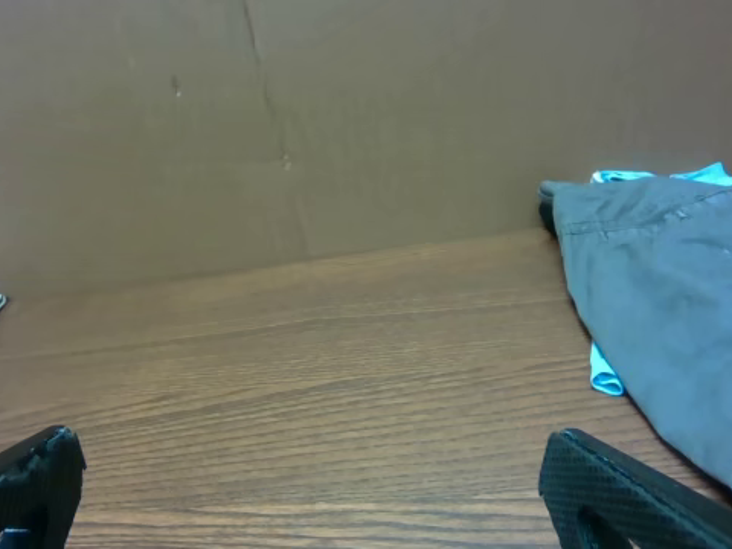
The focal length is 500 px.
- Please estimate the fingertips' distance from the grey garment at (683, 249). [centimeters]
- About 43.4 centimeters
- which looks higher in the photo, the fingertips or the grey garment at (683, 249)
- The grey garment at (683, 249)
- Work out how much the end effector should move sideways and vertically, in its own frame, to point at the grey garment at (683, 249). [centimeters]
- Right: 30.2 centimeters, down: 7.7 centimeters
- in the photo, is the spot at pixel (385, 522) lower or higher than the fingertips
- Lower
